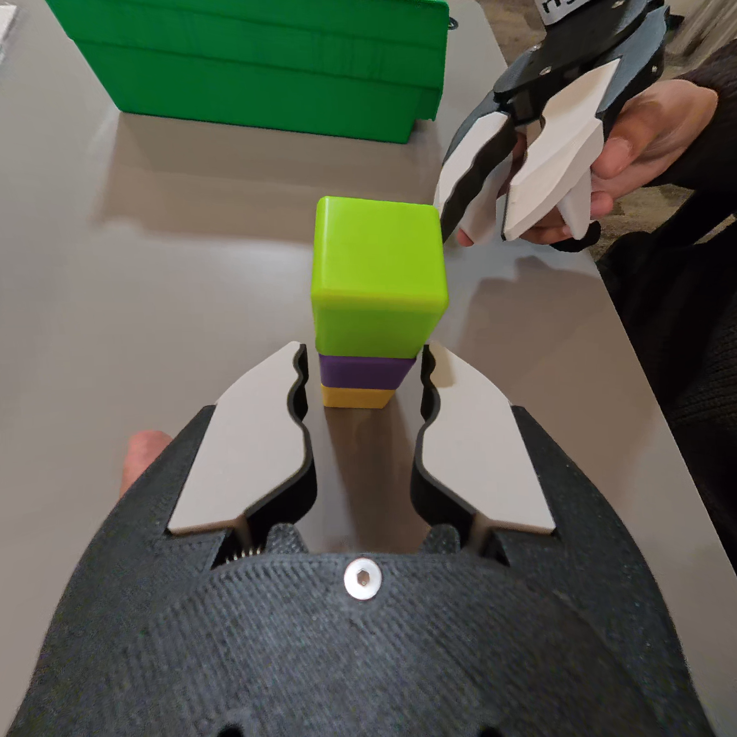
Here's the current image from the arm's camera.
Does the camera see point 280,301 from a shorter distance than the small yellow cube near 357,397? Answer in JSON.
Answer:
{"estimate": false}
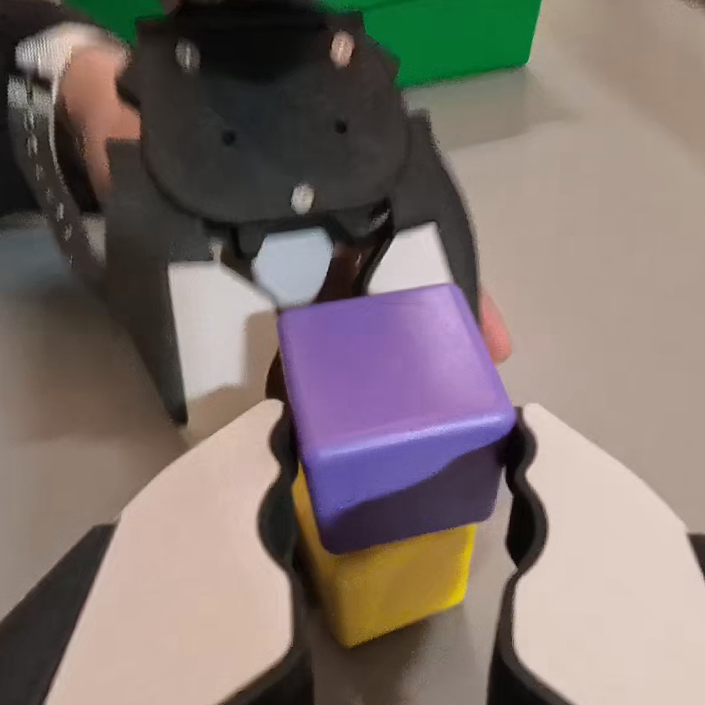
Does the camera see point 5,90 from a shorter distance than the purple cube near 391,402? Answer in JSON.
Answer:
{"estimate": false}
